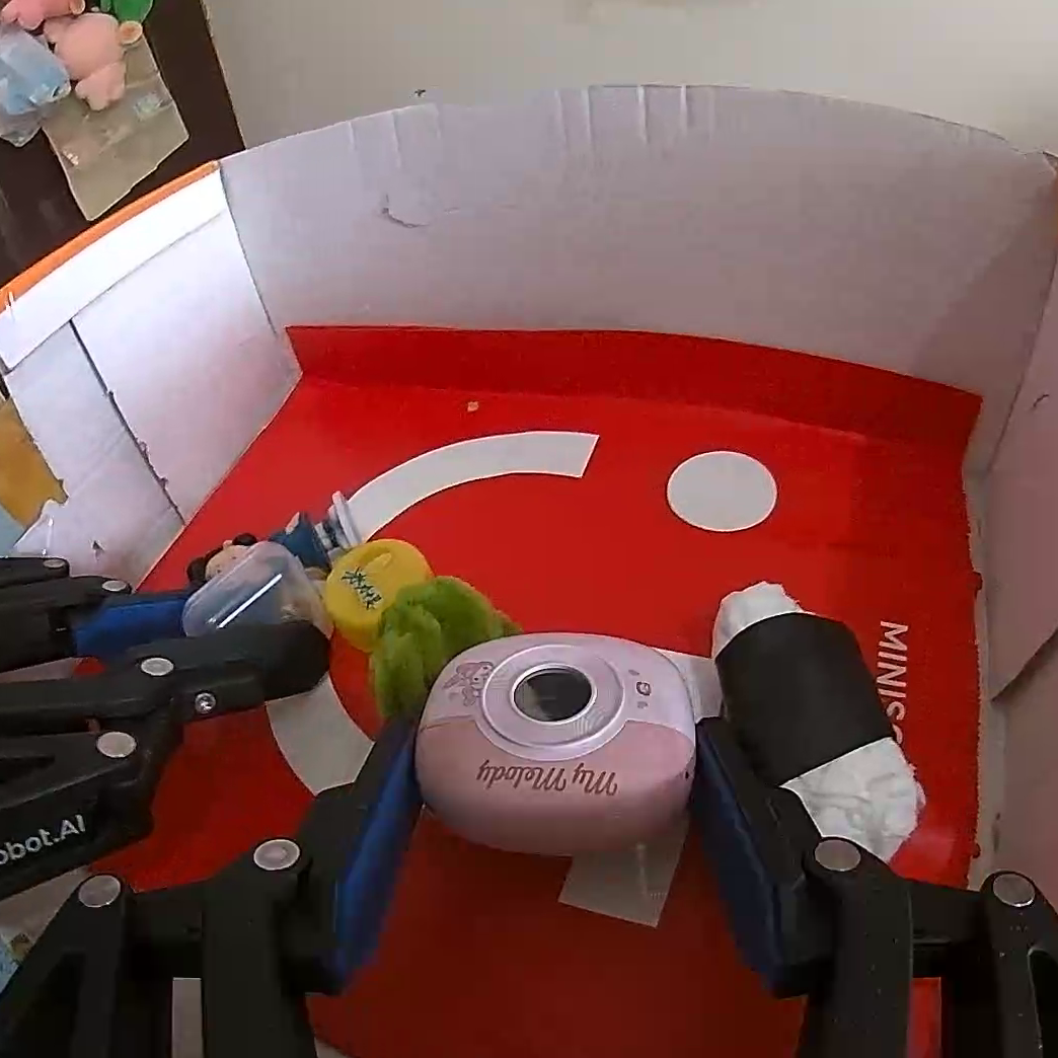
> Panning which way, right or left, would carry the yellow lid out of view before it ever reaches the centre?
right
> When the yellow lid is dragged toward the photo's centre, which side of it leads, left or right?
right
